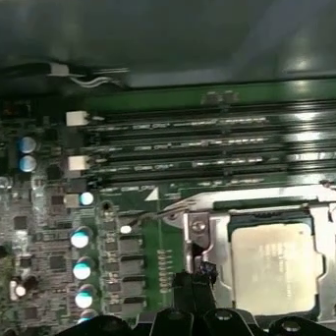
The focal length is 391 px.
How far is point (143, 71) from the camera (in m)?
0.173
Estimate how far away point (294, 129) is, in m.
0.196
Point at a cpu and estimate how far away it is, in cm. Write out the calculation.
Pixel: (272, 264)
Opposite edges: (232, 270), (322, 266)
Span in pixels = √((322 - 232)² + (270 - 266)²) = 90 px
Physical span ≈ 4.5 cm
Depth = focal length · physical span / span in pixels = 391 · 4.5 / 90 = 19.6 cm
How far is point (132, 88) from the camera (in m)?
0.198
